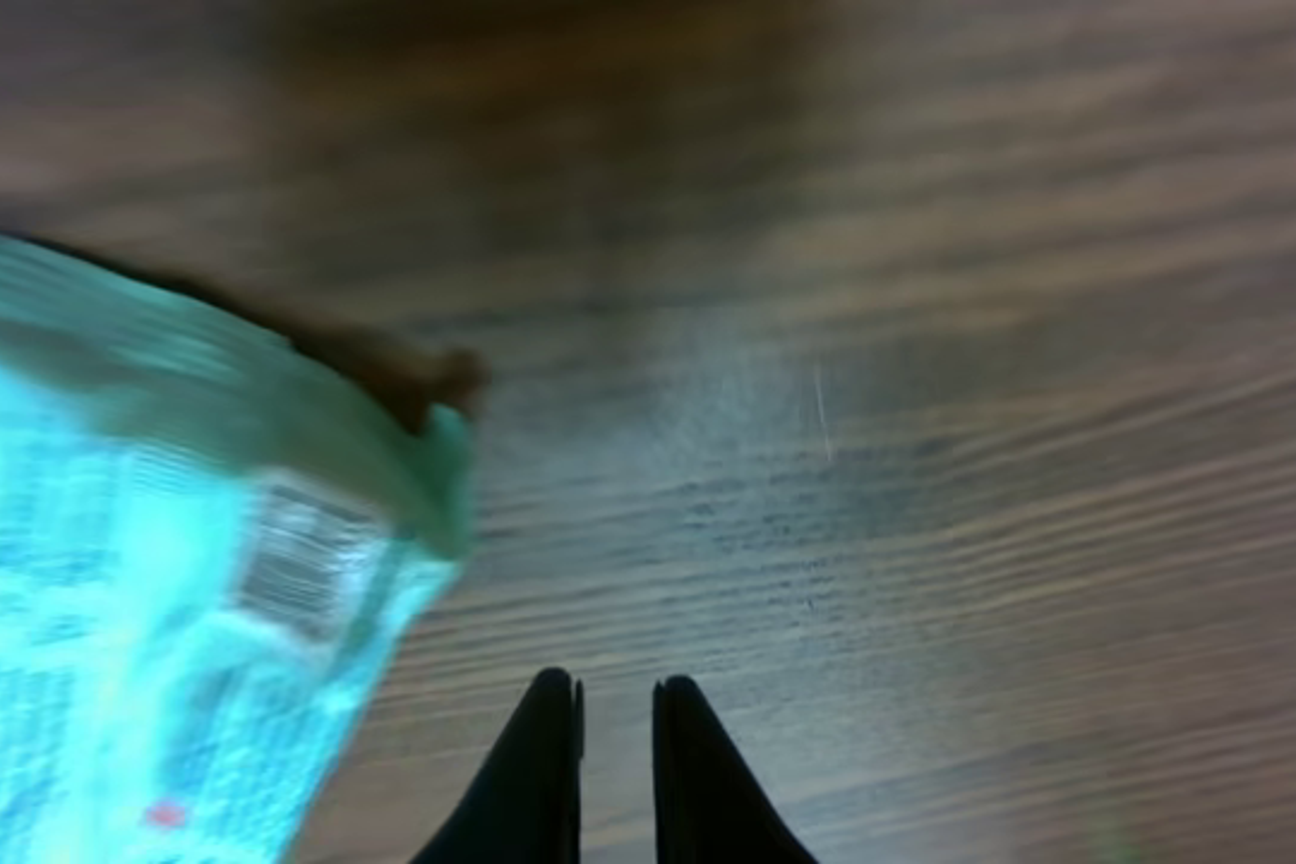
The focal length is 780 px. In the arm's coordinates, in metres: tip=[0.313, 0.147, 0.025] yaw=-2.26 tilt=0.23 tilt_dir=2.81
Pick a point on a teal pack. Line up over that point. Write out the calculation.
Teal pack: at (174, 529)
Spot straight below the gripper: (621, 523)
Gap right in the picture ≈ -0.055 m
Gap up in the picture ≈ 0.018 m
Picture right, in the arm's axes = (cos(yaw), sin(yaw)) = (cos(-2.26), sin(-2.26)) = (-0.636, -0.772)
Picture up, in the arm's axes = (-sin(yaw), cos(yaw)) = (0.772, -0.636)
Move = gap right × picture right + gap up × picture up = -0.055 × (-0.636, -0.772) + 0.018 × (0.772, -0.636) = (0.049, 0.031) m
Goal = tip + move = (0.313, 0.147) + (0.049, 0.031) = (0.362, 0.178) m
Distance to move = √(0.049² + 0.031²) = 0.058 m
Lined up before moving (within 0.02 m)? 0.058 ≥ 0.02, so no
